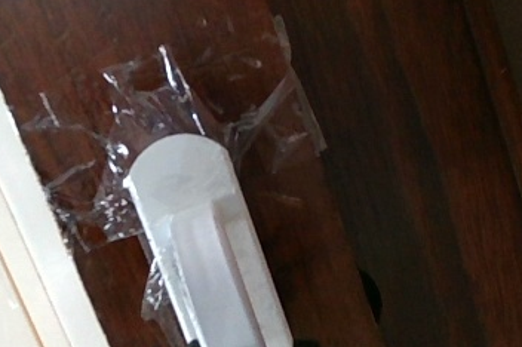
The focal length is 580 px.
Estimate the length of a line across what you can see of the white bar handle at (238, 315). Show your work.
Actual span ≈ 2.9 cm
Edge pixels: (185, 336), (278, 300)
Span in the image = √((278 − 185)² + (336 − 300)²) = 100 px
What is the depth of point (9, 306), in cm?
27.1
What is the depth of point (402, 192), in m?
0.284
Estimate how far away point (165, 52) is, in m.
0.163
